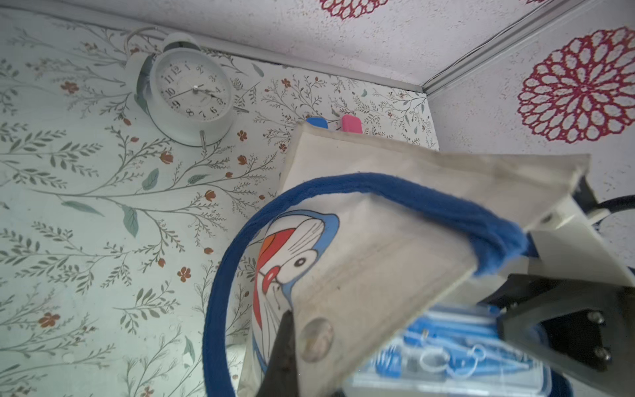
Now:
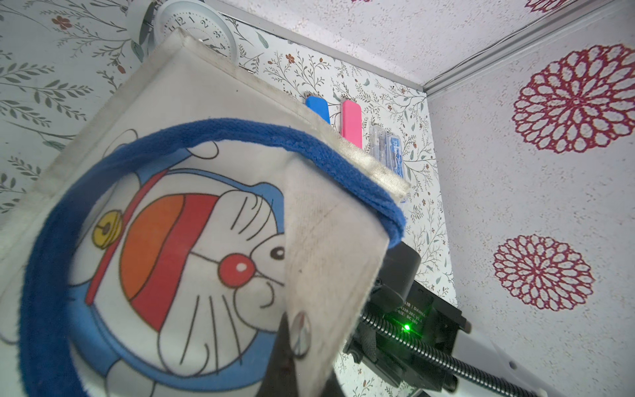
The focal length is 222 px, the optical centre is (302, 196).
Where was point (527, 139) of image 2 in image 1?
[535, 131]
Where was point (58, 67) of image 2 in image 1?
[70, 130]
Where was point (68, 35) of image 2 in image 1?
[76, 98]
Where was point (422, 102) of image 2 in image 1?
[422, 103]
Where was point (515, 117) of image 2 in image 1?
[521, 110]
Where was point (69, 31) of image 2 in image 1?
[77, 94]
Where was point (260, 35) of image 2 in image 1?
[255, 65]
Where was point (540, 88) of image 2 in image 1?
[544, 78]
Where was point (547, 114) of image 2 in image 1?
[554, 104]
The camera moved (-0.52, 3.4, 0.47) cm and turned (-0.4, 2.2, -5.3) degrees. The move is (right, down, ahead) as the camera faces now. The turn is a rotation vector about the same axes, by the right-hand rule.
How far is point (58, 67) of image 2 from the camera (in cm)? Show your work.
In image 1: (70, 130)
Lens distortion: small, but non-square pixels can throw off triangulation
Estimated depth ≈ 24.8 cm
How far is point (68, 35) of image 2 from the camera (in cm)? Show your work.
In image 1: (76, 98)
Lens distortion: small, but non-square pixels can throw off triangulation
Estimated depth ≈ 25.6 cm
